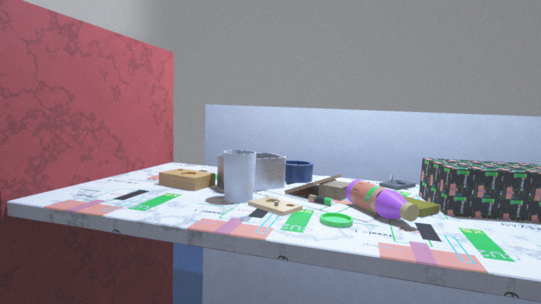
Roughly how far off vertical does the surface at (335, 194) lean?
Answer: 0 degrees
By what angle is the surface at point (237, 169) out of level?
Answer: 88 degrees
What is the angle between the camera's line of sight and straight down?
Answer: 83 degrees
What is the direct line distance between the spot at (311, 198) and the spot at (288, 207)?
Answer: 3.4 inches
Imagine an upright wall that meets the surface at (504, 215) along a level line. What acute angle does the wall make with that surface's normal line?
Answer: 90 degrees
